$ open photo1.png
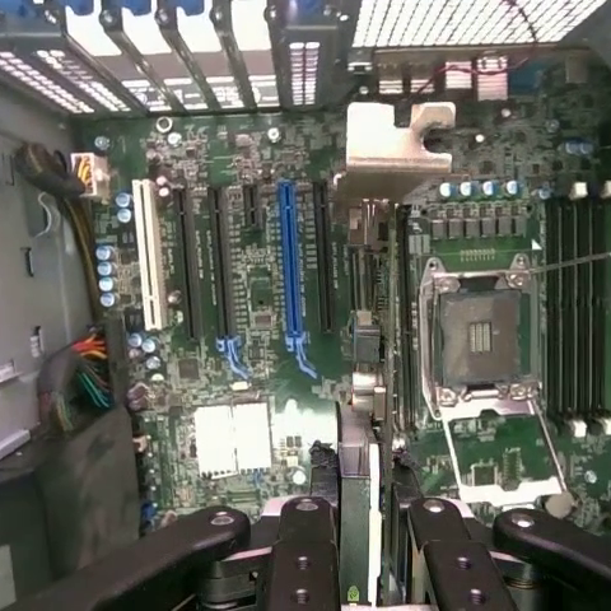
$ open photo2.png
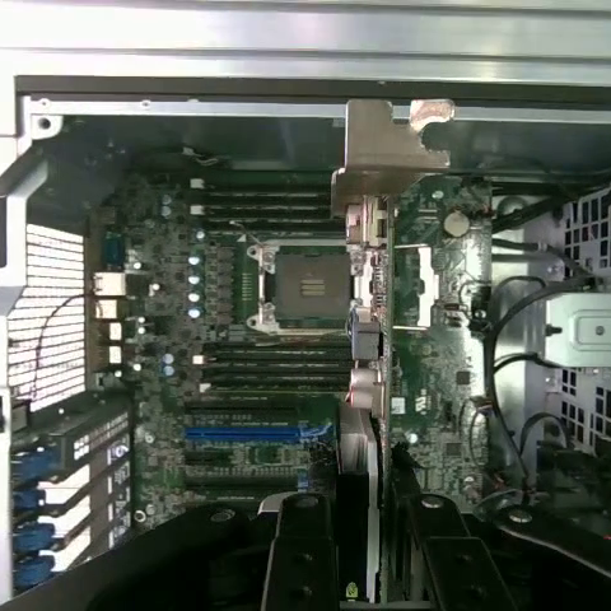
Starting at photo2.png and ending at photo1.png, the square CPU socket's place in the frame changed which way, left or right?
Right.
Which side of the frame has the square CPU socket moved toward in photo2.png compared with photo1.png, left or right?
Left.
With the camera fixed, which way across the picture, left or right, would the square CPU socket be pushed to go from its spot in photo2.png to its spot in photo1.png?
Right.
